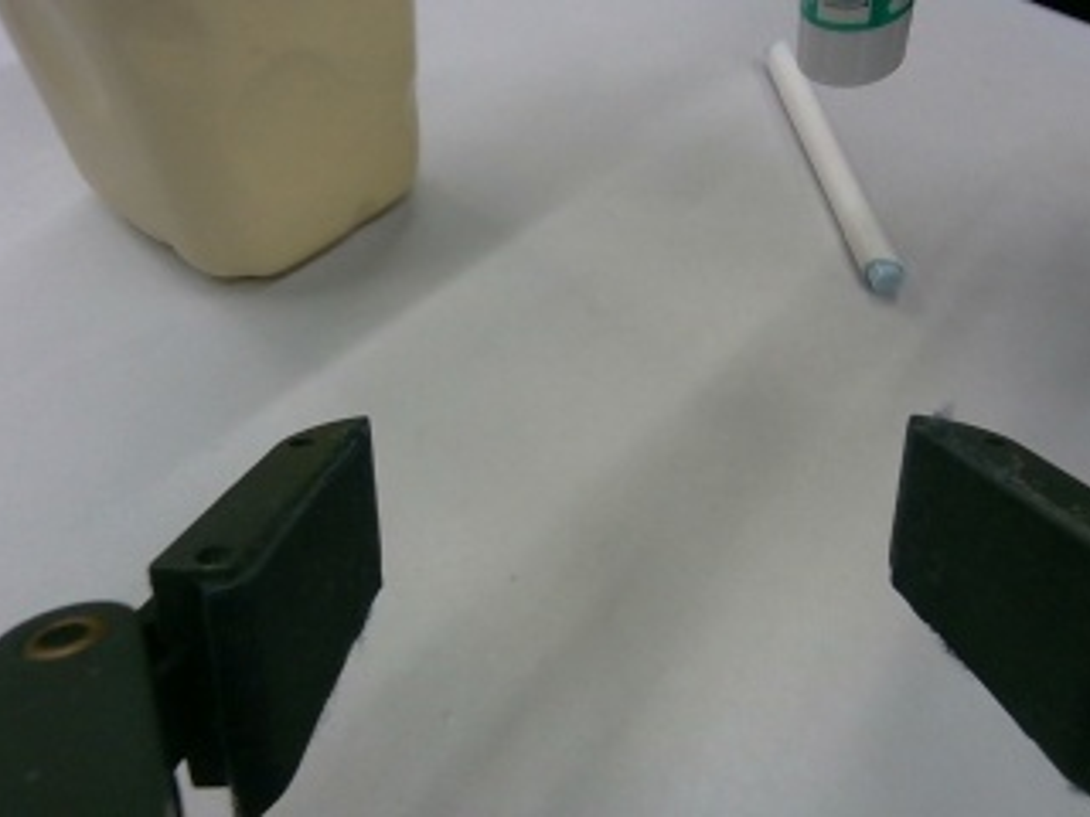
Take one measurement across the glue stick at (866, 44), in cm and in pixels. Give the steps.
True size ≈ 2.3 cm
Edges: (798, 44), (904, 44)
Size in the image = 904 - 798 = 106 px
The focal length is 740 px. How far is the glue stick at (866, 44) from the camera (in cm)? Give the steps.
Depth = focal length · true size / size in the image = 740 · 2.3 / 106 = 16.1 cm
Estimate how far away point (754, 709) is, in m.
0.165
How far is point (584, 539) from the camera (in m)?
0.185
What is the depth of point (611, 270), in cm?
24.5
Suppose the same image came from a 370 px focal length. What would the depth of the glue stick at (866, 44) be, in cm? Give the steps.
Depth = focal length · true size / size in the image = 370 · 2.3 / 106 = 8.0 cm
